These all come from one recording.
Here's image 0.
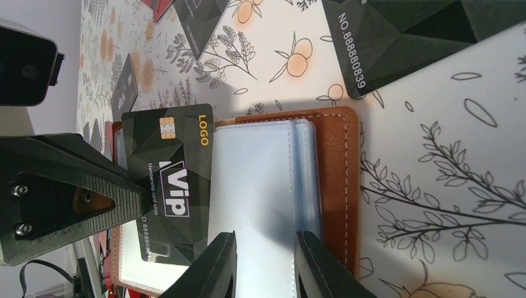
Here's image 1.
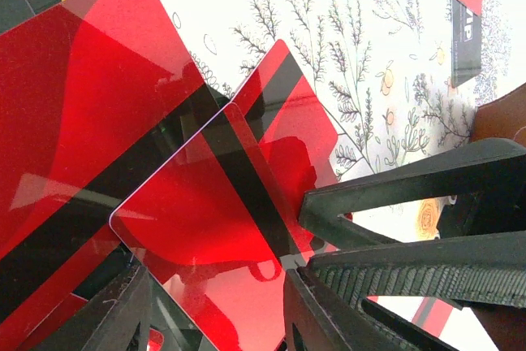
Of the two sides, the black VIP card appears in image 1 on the right.
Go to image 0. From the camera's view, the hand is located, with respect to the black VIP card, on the right.
